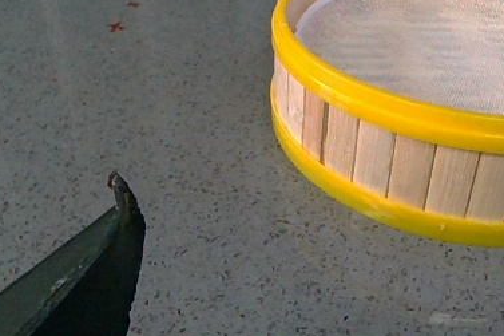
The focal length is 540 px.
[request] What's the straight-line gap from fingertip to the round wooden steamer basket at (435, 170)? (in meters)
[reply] Roughly 0.128 m
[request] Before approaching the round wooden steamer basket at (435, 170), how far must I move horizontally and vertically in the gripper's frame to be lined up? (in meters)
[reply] 0.042 m to the right / 0.066 m down
